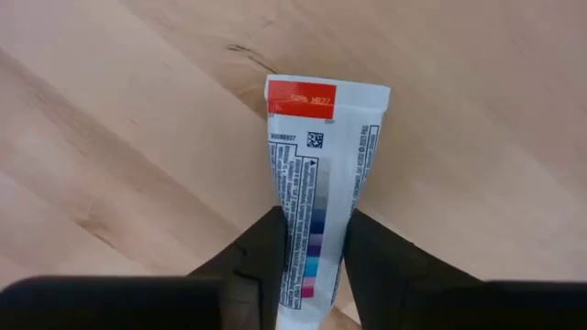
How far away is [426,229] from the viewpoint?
0.317 feet

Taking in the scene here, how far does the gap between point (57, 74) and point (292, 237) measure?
9.2 cm

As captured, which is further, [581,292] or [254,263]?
[254,263]

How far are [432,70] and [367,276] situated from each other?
0.058 meters

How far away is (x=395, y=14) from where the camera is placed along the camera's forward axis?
75 mm

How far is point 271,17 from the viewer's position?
0.261 ft

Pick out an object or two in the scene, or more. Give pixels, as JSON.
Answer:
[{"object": "red end band", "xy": [303, 99]}]

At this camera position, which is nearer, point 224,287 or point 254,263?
point 224,287

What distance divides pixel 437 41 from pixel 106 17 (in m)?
0.093

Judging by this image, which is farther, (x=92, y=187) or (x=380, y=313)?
(x=92, y=187)

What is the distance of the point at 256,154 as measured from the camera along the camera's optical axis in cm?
9.5

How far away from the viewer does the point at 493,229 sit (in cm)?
9.3

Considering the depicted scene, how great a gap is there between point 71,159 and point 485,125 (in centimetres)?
13.7

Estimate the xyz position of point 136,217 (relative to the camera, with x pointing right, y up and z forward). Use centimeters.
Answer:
(-5.9, -2.0, 11.2)

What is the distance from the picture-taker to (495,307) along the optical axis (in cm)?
3.7

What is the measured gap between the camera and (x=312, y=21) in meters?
0.079

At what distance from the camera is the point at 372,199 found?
95 millimetres

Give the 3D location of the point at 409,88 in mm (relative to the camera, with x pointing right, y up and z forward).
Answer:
(33, 21, 81)
